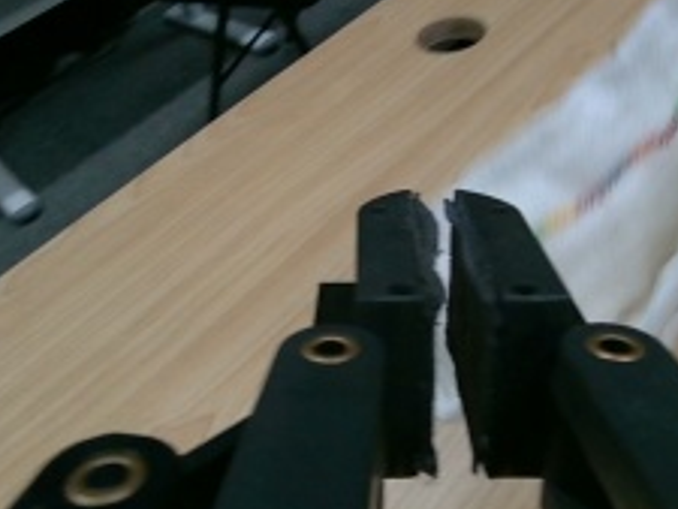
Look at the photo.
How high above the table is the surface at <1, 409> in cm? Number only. 0.0
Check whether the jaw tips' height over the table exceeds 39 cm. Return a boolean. False
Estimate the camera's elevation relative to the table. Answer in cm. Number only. 23.6
